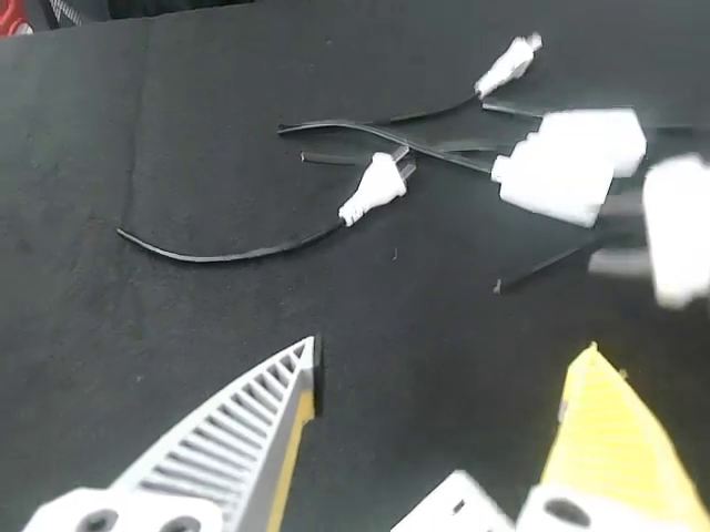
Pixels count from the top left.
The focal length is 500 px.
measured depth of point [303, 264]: 26 cm
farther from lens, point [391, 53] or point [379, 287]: point [391, 53]
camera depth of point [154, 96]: 33 cm
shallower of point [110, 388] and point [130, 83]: point [110, 388]
